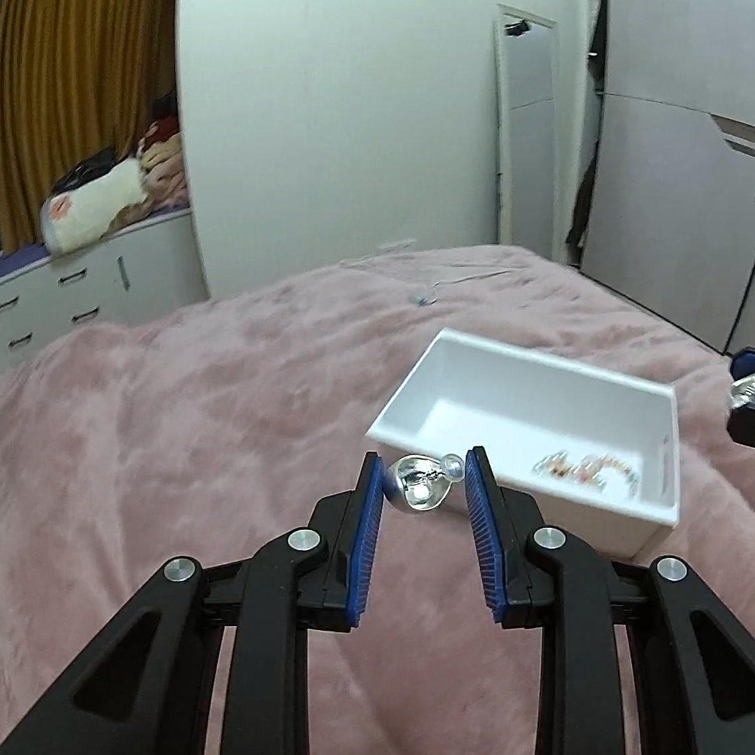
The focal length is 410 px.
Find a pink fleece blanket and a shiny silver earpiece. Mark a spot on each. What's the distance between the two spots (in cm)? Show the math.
Pink fleece blanket: at (146, 433), depth: about 43.2 cm
Shiny silver earpiece: at (419, 482), depth: about 11.9 cm
Difference in the image plane: about 35.0 cm
Depth difference = 43.2 - 11.9 = 31.3 cm
Total distance = sqrt(difference in the image plane^2 + depth difference^2) = sqrt(35.0^2 + 31.3^2) = 47.0 cm
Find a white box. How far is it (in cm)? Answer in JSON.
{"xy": [448, 381], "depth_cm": 52.0}
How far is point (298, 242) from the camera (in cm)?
129.2
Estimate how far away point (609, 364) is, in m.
0.583
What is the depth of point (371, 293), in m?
0.744
